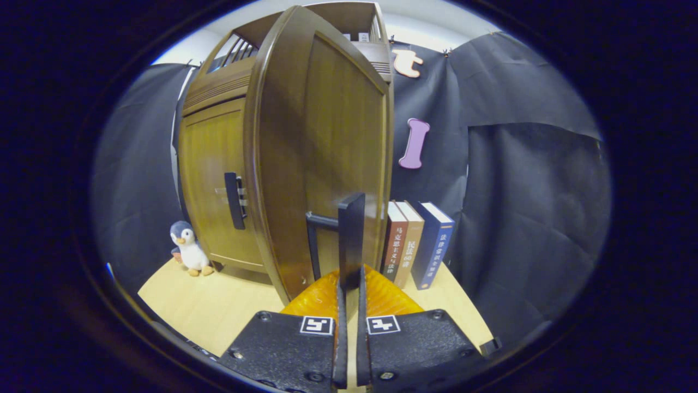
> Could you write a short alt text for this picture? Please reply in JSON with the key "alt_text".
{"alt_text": "Fisheye view of a gripper at the open door of a wooden cabinet, with a plush toy and books beside it"}
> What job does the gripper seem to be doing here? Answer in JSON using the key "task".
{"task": "opening or closing a cabinet door by its handle"}
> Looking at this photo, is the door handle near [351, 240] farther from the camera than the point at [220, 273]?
no
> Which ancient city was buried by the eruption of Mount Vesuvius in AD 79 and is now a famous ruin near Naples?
Pompeii
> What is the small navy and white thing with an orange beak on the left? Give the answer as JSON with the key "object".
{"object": "plush penguin"}
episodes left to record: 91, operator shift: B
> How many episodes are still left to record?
There are 91 episodes left to record.
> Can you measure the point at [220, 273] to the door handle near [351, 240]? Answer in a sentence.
The direct distance between the point at [220, 273] and the door handle near [351, 240] works out to 0.669 m.
